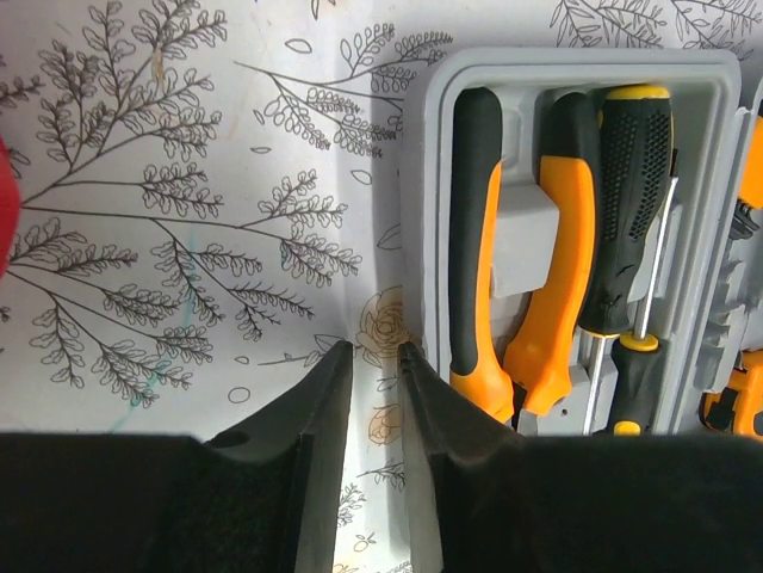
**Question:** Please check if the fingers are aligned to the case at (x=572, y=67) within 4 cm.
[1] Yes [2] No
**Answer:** 2

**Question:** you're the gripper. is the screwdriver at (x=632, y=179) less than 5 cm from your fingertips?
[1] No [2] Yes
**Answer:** 1

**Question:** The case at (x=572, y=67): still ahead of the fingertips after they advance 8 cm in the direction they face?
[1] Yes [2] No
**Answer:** 2

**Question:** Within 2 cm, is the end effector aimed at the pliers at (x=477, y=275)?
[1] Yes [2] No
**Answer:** 2

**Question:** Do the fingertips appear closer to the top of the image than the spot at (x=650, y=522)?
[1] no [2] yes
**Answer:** 2

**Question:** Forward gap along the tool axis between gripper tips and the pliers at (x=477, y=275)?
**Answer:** 0.7 cm

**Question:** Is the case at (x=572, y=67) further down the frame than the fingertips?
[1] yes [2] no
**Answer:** 2

